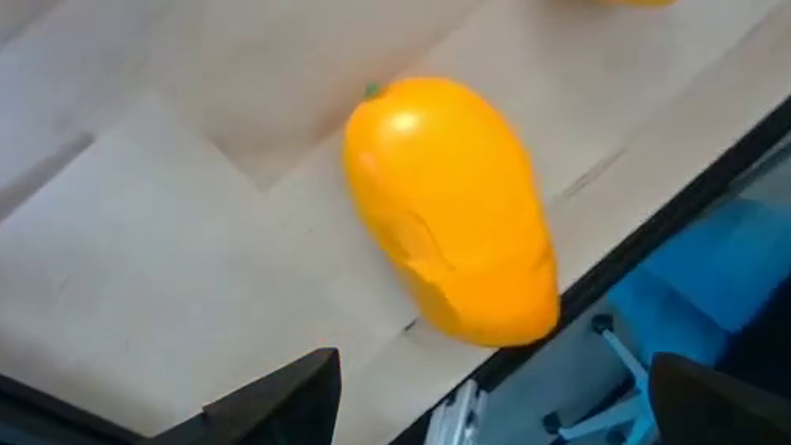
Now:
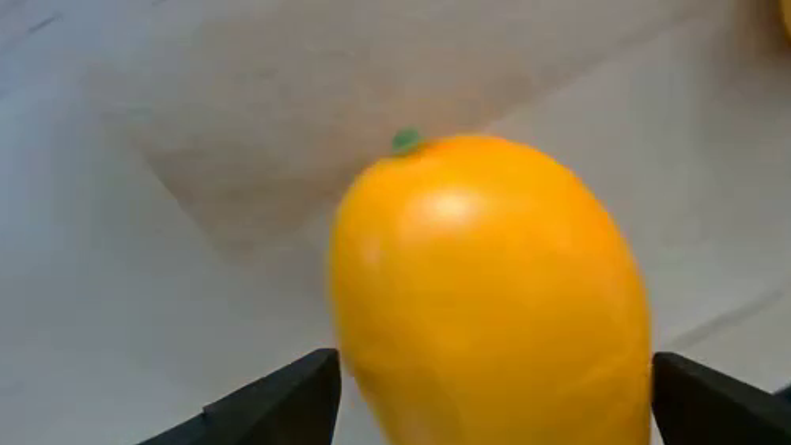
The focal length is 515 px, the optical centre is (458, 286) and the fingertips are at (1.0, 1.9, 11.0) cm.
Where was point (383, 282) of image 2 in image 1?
[377, 169]
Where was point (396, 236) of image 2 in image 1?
[378, 143]
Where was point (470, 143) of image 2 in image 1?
[411, 83]
